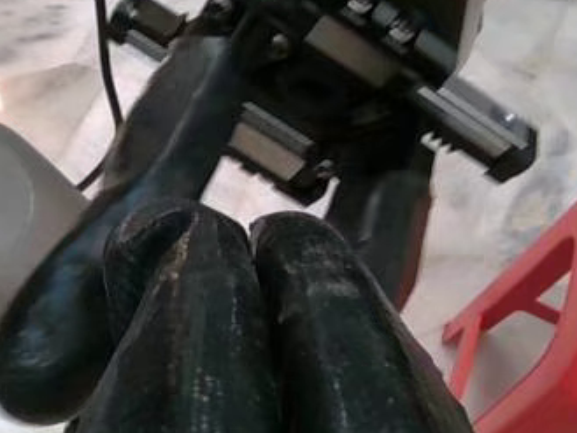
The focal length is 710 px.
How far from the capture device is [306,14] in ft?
0.449

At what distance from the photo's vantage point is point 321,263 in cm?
7.5

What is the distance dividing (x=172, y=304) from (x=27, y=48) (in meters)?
1.295

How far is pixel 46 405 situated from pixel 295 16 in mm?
85

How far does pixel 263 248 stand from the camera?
0.275ft

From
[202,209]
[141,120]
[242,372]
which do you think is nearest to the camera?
[242,372]

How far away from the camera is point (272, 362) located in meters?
0.066

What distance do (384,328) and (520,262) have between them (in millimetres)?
805

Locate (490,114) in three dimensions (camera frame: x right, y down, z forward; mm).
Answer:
(43, -22, 153)

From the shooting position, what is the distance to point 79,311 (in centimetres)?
9.9

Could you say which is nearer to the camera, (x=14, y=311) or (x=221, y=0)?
(x=14, y=311)

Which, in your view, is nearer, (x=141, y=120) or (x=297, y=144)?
(x=141, y=120)

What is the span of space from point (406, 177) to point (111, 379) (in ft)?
0.321

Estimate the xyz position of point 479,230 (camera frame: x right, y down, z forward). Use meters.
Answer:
(0.279, 0.021, 1.064)

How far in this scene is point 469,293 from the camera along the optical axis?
3.301 ft

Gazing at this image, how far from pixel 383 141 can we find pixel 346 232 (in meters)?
0.024

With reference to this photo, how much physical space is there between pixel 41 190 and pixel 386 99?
8.72 inches

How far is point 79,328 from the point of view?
3.88 inches

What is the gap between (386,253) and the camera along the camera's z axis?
0.138m

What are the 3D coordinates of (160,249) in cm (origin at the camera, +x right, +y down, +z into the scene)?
(-1.5, 0.4, 8.1)

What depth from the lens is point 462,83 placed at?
0.152m

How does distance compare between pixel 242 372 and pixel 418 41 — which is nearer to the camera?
pixel 242 372

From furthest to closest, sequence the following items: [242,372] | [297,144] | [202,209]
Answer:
1. [297,144]
2. [202,209]
3. [242,372]
